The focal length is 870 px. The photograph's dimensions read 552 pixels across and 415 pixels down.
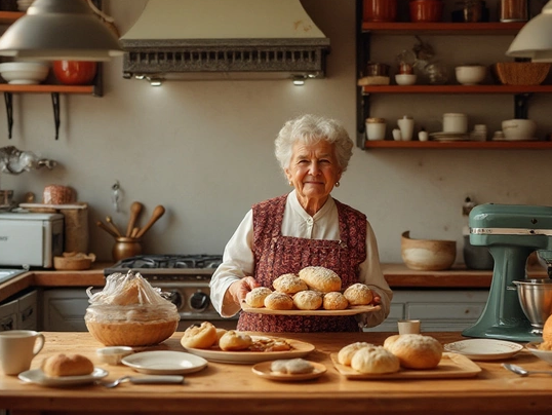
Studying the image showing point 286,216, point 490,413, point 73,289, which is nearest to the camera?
point 490,413

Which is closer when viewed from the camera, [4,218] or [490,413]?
[490,413]

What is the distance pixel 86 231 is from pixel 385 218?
167 centimetres

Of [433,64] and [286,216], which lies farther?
[433,64]

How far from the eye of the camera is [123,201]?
4.96 m

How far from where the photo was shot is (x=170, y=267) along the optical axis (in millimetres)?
4424

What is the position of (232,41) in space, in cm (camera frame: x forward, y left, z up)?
(439, 22, 83)

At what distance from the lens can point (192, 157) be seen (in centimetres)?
495

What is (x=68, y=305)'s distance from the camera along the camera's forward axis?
14.3 ft

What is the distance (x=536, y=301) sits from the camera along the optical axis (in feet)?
8.66

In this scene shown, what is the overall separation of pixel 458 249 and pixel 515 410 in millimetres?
2907

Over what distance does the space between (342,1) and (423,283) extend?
1.65 m

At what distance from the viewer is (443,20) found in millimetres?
4865

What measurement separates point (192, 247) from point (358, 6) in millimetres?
1632

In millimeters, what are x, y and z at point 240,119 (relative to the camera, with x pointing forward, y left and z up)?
(4927, 200, 495)

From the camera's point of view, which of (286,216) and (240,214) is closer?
(286,216)

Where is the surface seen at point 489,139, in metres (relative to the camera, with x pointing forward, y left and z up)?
(4.87, -1.19, 0.38)

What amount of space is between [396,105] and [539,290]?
2419mm

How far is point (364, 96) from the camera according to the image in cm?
482

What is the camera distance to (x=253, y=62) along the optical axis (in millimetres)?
4447

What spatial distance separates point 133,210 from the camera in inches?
193

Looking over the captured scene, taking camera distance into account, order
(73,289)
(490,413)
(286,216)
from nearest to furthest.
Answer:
(490,413), (286,216), (73,289)

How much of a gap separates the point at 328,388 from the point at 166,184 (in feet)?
10.0
